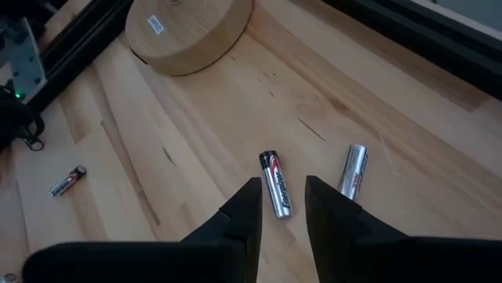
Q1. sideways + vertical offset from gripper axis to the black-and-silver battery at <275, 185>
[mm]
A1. right 5 and down 36

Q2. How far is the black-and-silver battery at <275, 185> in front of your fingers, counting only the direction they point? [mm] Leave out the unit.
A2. 63

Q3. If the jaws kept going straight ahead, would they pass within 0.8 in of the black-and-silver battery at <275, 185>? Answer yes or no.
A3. No.

